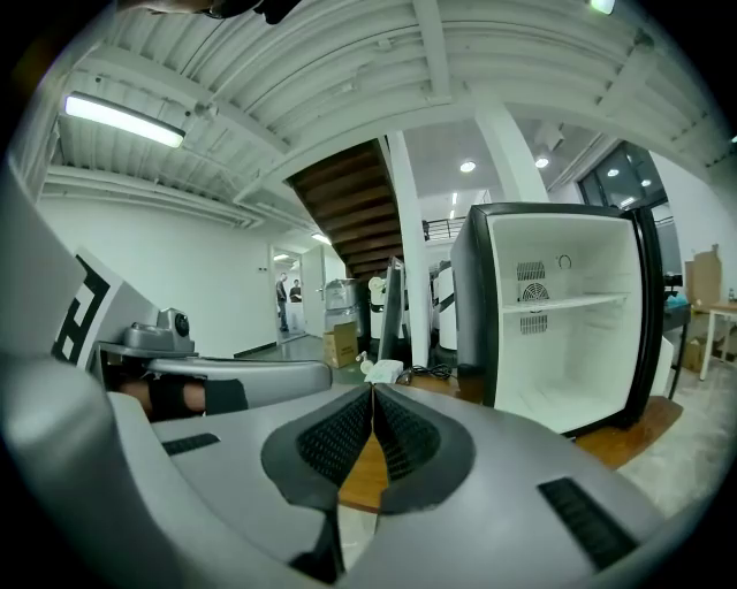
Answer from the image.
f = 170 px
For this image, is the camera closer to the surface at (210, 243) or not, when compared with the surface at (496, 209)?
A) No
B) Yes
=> A
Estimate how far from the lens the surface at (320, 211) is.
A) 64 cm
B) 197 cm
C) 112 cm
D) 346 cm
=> D
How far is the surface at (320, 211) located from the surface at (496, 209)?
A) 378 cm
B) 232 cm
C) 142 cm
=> A
